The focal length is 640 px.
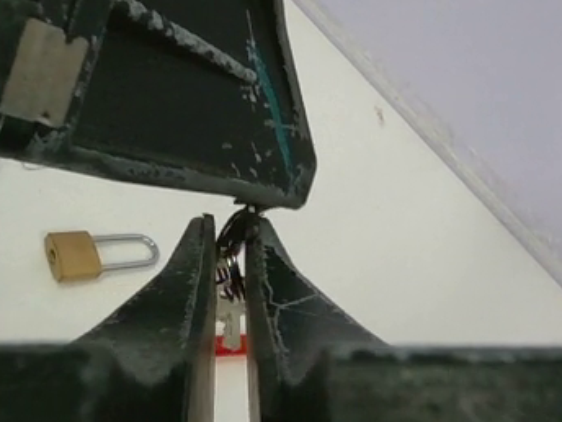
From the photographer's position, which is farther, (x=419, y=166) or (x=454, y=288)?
(x=419, y=166)

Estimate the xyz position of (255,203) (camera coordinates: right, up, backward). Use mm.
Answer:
(-6, 2, -141)

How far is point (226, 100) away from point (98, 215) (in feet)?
1.005

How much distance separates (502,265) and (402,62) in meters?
0.233

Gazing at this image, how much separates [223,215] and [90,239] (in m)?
0.115

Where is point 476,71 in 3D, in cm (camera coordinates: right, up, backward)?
(19.8, 14.3, -65.1)

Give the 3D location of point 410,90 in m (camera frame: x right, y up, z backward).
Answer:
(0.141, 0.132, -0.697)

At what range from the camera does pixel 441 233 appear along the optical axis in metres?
0.615

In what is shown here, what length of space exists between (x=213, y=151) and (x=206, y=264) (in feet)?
0.075

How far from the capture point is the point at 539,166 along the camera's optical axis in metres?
0.653

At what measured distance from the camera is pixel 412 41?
2.215 ft

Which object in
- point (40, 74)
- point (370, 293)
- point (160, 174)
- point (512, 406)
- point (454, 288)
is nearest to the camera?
point (512, 406)

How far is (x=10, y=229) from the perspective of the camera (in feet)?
1.197

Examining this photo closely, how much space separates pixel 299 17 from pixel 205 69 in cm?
62.9

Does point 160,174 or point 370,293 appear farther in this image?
point 370,293

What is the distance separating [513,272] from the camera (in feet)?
2.116

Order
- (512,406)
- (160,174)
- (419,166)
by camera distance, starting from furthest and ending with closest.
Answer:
(419,166) → (160,174) → (512,406)

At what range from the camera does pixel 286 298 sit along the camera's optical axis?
3.79 inches

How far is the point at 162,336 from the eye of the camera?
8.1 centimetres

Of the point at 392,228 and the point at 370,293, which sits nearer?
the point at 370,293

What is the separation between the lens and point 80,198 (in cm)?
40.5

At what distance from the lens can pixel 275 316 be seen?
0.089m

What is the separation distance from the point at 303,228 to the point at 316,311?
0.417 metres
